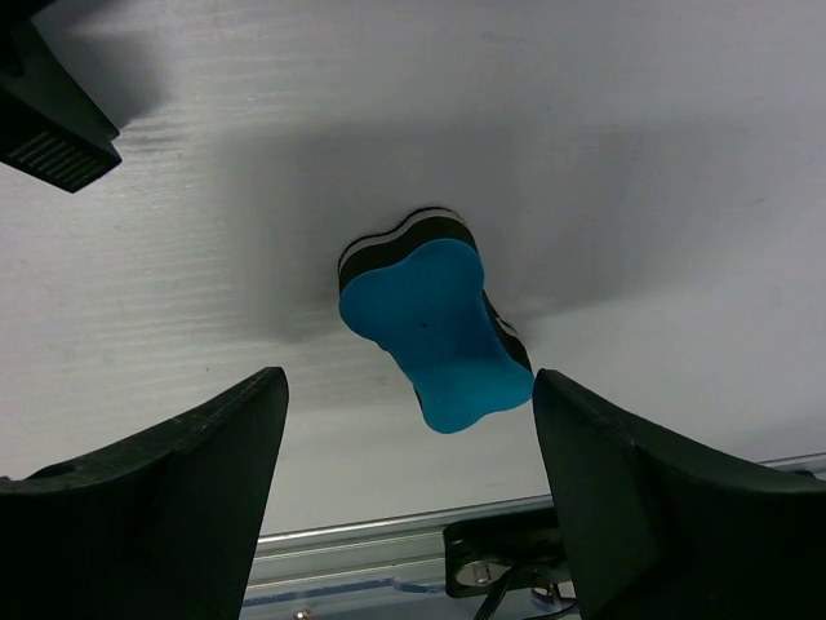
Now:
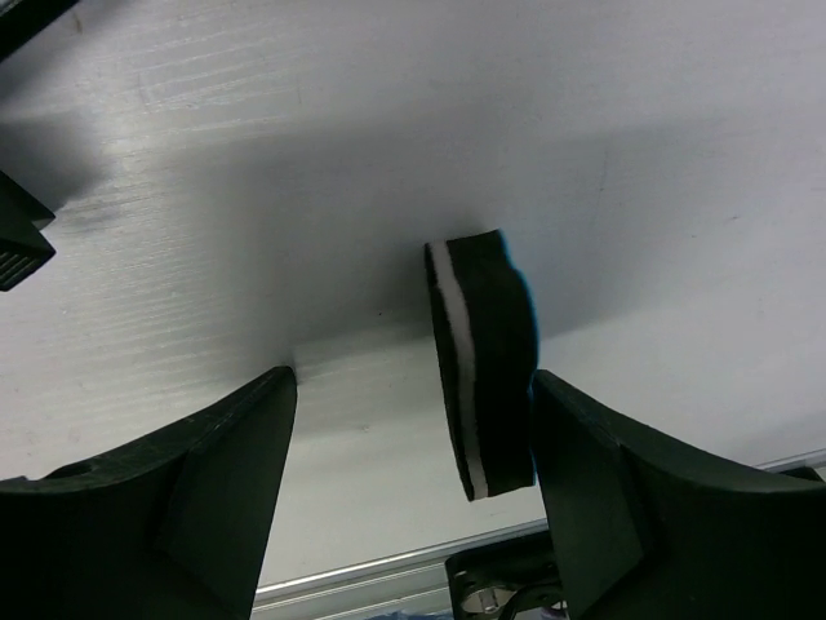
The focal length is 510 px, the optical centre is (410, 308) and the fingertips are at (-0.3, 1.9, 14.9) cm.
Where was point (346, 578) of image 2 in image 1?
[346, 536]
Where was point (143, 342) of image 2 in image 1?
[185, 269]
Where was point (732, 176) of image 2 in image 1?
[757, 169]
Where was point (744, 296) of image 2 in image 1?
[759, 288]
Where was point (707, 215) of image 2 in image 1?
[731, 205]
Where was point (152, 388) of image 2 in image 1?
[185, 318]
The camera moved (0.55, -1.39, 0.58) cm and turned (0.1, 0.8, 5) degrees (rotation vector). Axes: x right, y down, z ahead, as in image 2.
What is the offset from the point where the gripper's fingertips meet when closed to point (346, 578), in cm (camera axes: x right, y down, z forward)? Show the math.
Match in image 1: (346, 536)
Lens distortion: small
With the camera's turn undone = (346, 536) rotated by (-0.1, -0.8, -5) degrees = (359, 542)
Shift in y = 542 - 578 = -36 px
Pixels from centre = 542 - 308 = 234 px
Depth = (focal length * move down - pixels from centre * move ahead) / shift = (510 * (-1.39) - 234 * 0.58) / (-36) = (-708.9 - 135.72) / (-36) = -844.62 / (-36) = 23.5 cm
Right of the camera ~ -3.0 cm
Down from the camera ~ 12.6 cm
Offset = (right, down, depth) - fingertips = (-3.0, 12.6, 23.5) - (-0.3, 1.9, 14.9) = (-2.7, 10.7, 8.6) cm
Between the fingers? no
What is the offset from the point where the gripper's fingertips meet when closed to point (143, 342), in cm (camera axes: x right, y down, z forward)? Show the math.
Match in image 1: (185, 269)
Lens distortion: small
With the camera's turn undone = (185, 269) rotated by (-0.1, -0.8, -5) degrees = (174, 290)
Shift in y = 290 - 342 = -52 px
Pixels from centre = 290 - 308 = -18 px
Depth = (focal length * move down - pixels from centre * move ahead) / shift = (510 * (-1.39) - (-18) * 0.58) / (-52) = (-708.9 - (-10.44)) / (-52) = -698.46 / (-52) = 13.4 cm
Right of the camera = (x - centre x) * depth / focal length = (143 - 410) * 13.4 / 510 = -7.0 cm
Down from the camera = (y - centre y) * depth / focal length = (342 - 308) * 13.4 / 510 = 0.9 cm
Offset = (right, down, depth) - fingertips = (-7.0, 0.9, 13.4) - (-0.3, 1.9, 14.9) = (-6.7, -1.0, -1.5) cm
Between the fingers? no
